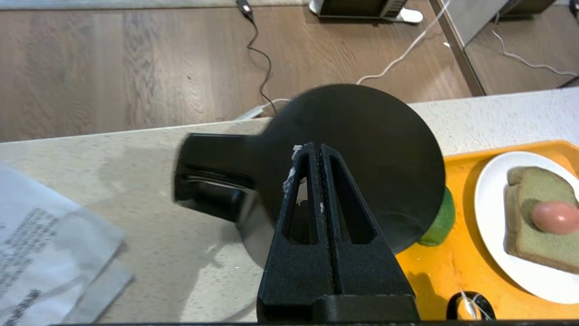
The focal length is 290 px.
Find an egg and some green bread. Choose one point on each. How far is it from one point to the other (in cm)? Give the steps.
Egg: at (553, 214), depth ≈ 36.7 cm
Green bread: at (435, 236), depth ≈ 33.6 cm
Offset across the image ≈ 16.8 cm
Depth offset = 36.7 − 33.6 = 3.1 cm
Distance = √(offset across the image² + depth offset²) = √(16.8² + 3.1²) = 17.1 cm
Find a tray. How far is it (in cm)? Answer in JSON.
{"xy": [449, 267], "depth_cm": 37.2}
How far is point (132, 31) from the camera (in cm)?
140.1
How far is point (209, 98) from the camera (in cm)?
133.8
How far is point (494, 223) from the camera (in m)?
0.396
